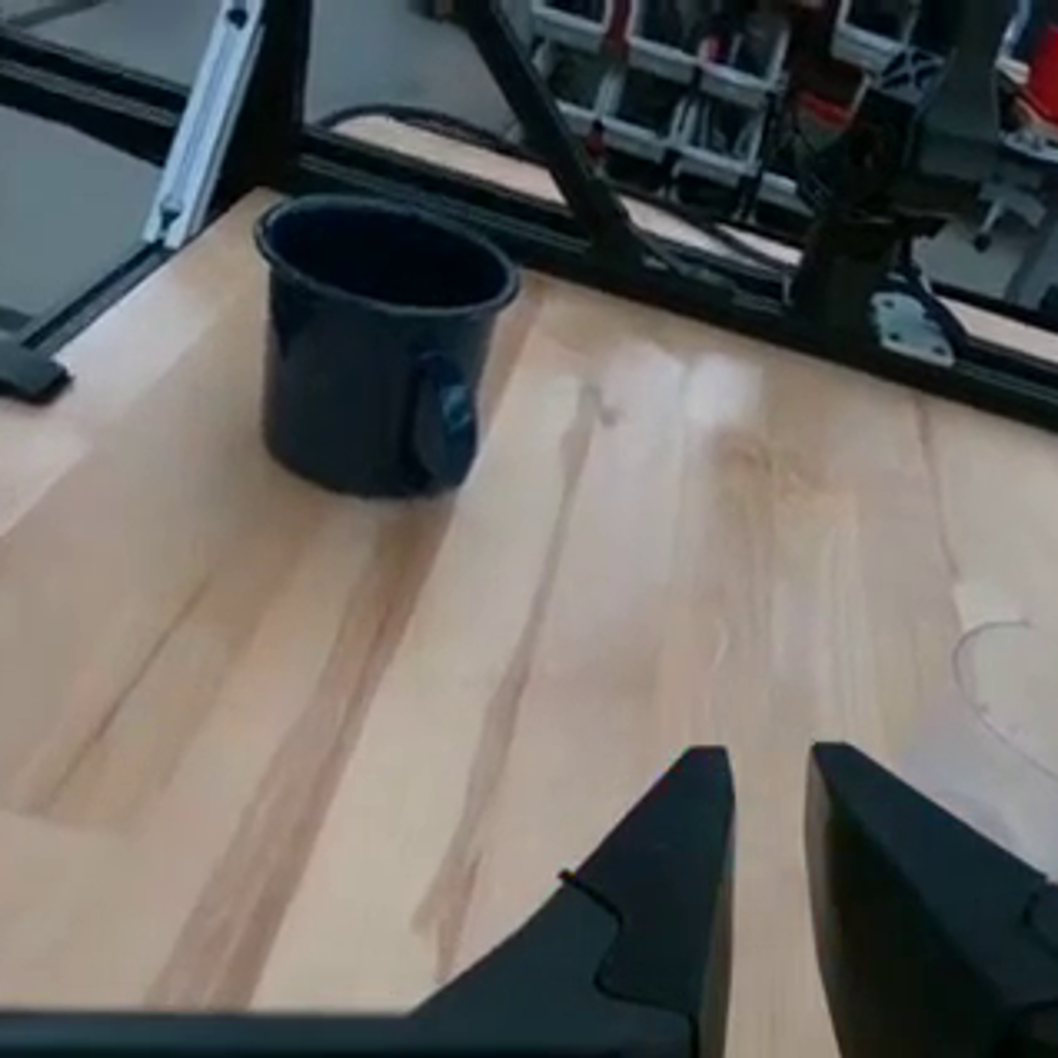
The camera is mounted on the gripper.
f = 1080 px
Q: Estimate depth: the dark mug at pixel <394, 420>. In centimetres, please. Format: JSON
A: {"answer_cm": 41.5}
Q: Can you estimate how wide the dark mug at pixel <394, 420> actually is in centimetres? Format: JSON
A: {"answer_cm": 8.4}
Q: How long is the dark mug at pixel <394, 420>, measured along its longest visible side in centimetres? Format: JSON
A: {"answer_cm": 12.4}
